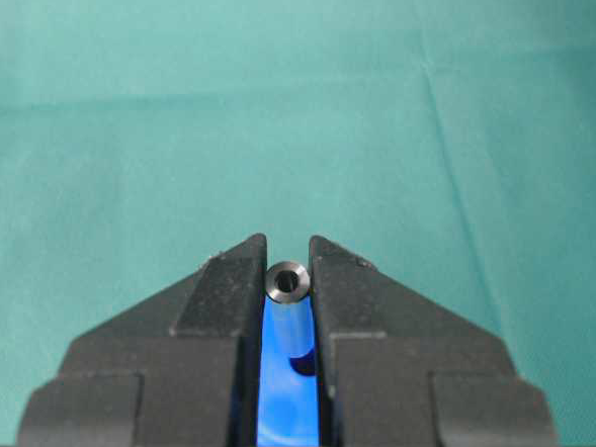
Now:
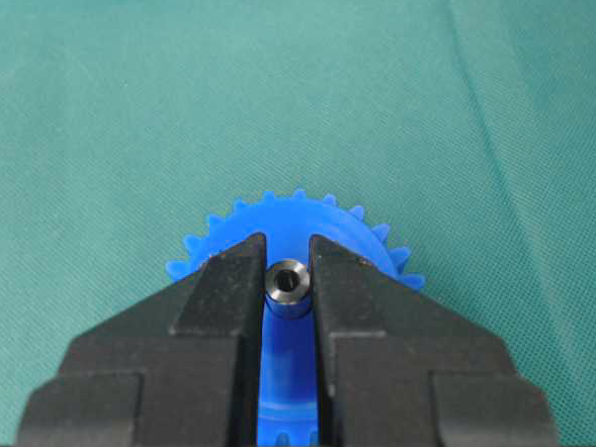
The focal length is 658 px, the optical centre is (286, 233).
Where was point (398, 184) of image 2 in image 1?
[394, 266]
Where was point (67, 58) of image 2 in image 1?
[124, 154]
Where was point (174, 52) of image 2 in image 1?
[212, 151]
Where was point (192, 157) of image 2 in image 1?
[227, 240]
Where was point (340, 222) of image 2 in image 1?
hidden
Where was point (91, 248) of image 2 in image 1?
hidden
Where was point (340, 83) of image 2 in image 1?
[348, 180]
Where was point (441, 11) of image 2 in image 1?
[432, 121]
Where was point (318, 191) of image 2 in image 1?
hidden
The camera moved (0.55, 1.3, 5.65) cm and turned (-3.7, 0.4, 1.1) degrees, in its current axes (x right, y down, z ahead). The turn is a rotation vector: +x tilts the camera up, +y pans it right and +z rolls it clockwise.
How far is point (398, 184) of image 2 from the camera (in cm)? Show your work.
In image 1: (394, 266)
Lens distortion: small
Corrected for the turn = (394, 266) rotated by (3.7, -0.4, -1.1) degrees = (389, 221)
Shift in y = 221 - 184 = 37 px
Pixels from centre = 221 - 233 = -12 px
Depth = (focal length * move down - pixels from centre * move ahead) / shift = (658 * 1.3 - (-12) * 5.65) / 37 = (855.4 - (-67.8)) / 37 = 923.2 / 37 = 25.0 cm
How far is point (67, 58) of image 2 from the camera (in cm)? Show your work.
In image 1: (124, 154)
Lens distortion: small
Corrected for the turn = (124, 154) rotated by (3.7, -0.4, -1.1) degrees = (116, 114)
Shift in y = 114 - 58 = 56 px
Pixels from centre = 114 - 233 = -119 px
Depth = (focal length * move down - pixels from centre * move ahead) / shift = (658 * 1.3 - (-119) * 5.65) / 56 = (855.4 - (-672.35)) / 56 = 1527.75 / 56 = 27.3 cm
